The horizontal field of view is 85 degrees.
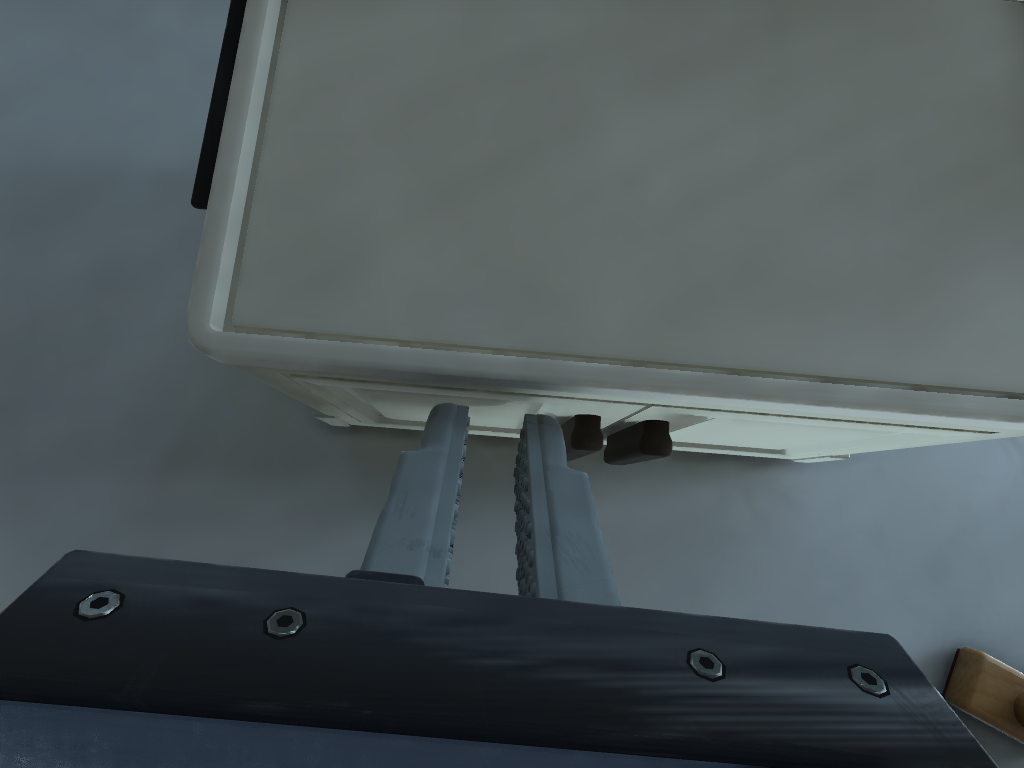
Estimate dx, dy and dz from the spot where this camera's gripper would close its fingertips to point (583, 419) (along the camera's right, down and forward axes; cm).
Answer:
(3.0, -0.4, 3.1)

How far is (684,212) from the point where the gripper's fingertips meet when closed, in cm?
8.7

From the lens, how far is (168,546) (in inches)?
11.11

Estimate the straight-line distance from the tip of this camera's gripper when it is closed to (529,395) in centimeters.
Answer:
1.8

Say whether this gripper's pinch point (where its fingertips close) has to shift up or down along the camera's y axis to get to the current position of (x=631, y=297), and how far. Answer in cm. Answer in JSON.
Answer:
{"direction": "up", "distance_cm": 4.0}

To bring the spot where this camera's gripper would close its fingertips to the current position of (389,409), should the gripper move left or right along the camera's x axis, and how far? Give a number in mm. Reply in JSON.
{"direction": "left", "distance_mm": 44}

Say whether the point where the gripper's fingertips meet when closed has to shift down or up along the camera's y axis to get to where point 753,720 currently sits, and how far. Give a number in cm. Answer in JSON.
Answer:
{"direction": "down", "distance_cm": 2.1}

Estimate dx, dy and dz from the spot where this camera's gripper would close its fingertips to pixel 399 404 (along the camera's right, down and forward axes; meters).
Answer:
(-0.037, -0.008, 0.048)

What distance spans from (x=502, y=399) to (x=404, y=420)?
103mm

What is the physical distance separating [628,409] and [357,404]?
0.107 m

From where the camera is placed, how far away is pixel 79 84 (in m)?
0.326

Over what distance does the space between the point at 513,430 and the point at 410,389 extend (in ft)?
0.347

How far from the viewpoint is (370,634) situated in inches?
2.58

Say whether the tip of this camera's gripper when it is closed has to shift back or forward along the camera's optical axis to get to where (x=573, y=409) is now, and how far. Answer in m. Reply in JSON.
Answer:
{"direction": "forward", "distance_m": 0.023}

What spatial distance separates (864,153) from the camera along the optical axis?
17.2 cm

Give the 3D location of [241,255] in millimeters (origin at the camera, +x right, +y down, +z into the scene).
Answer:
(-75, -36, 156)

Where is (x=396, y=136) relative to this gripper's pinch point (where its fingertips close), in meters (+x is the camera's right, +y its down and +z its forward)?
(-0.028, -0.088, 0.001)

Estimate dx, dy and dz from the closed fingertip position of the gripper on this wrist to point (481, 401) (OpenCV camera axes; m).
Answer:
(-0.005, -0.010, 0.027)

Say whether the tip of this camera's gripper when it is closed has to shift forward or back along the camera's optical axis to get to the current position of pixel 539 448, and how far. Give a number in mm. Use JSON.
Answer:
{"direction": "back", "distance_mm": 22}

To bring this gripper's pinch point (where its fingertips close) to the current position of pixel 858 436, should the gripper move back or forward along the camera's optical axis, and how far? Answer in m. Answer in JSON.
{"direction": "forward", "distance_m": 0.043}
